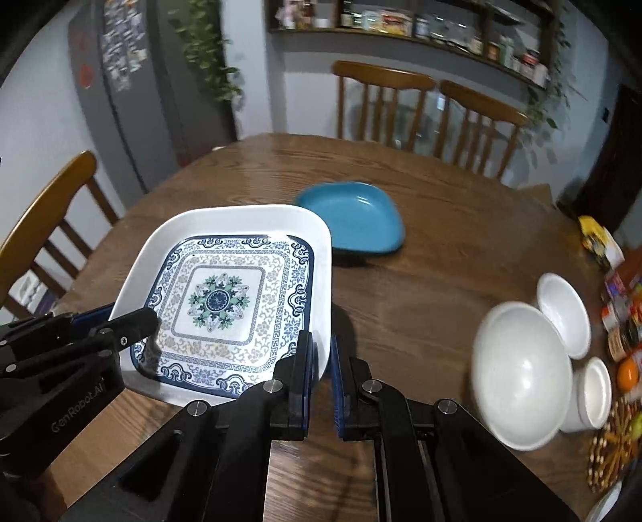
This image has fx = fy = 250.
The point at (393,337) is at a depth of 22.5cm.
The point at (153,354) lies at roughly 12.5cm from the camera.
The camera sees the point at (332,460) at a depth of 15.9cm.
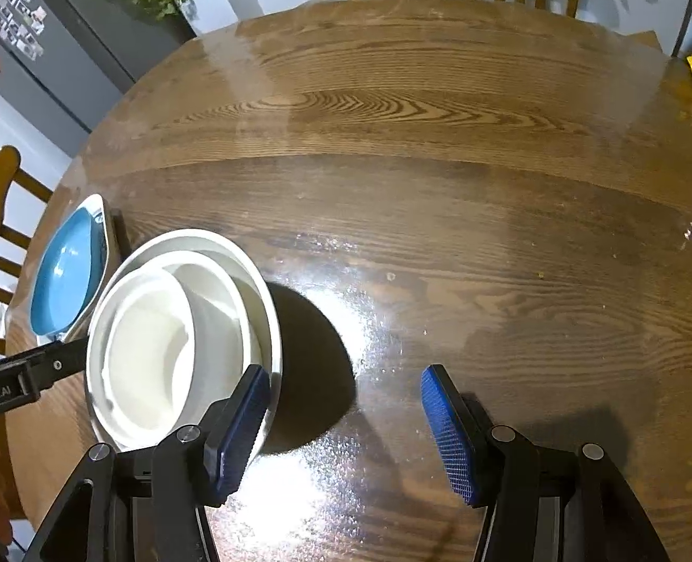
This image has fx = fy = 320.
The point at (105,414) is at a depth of 11.7cm.
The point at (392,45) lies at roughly 26.1cm from the camera.
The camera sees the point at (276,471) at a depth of 15.6cm.
